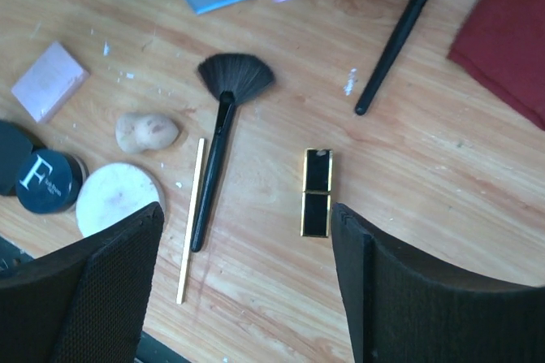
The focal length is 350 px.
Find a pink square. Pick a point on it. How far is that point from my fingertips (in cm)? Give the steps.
Where the fingertips would meet: pixel (247, 212), depth ≈ 14.9 cm
Pink square: pixel (48, 84), depth ≈ 36.1 cm
Ahead = object depth - fingertip depth = 36.1 - 14.9 = 21.2 cm
Right of the fingertips ≈ -21.6 cm
Down from the fingertips ≈ -10.4 cm
Straight-line distance = √(ahead² + right² + down²) = √(21.2² + (-21.6)² + (-10.4)²) = 32.0 cm
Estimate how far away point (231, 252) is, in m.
0.319
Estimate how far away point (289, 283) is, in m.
0.307
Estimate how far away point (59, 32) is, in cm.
37.8
